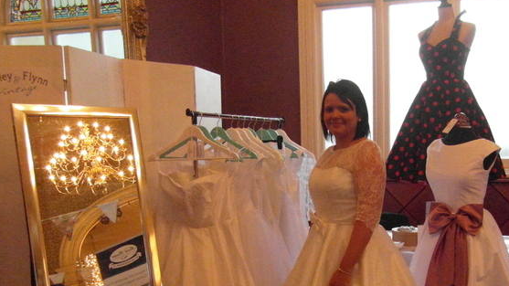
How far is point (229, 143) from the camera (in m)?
2.44
